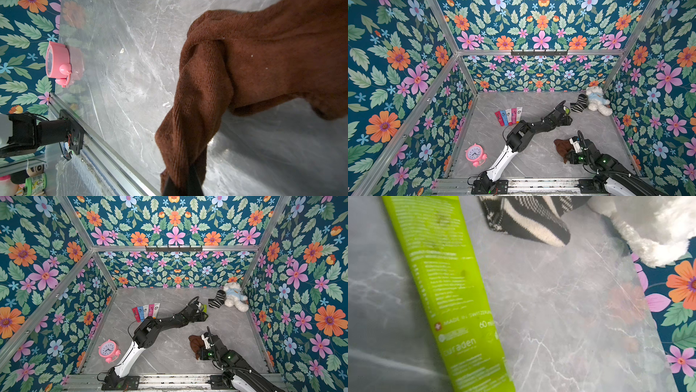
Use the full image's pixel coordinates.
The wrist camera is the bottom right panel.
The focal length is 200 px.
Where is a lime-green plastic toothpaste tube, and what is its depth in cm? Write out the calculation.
Location: (445, 301)
Endpoints: (429, 323), (488, 301)
Size in the image = √((488 - 429)² + (323 - 301)²) = 63 px
Actual size ≈ 3.3 cm
Distance = focal length · actual size / size in the image = 200 · 3.3 / 63 = 10.5 cm
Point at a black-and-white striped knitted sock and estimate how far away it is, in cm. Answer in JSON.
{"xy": [530, 200], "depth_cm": 17.5}
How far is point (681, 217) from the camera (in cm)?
16.8
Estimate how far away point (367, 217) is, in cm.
10.3
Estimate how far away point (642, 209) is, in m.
0.186
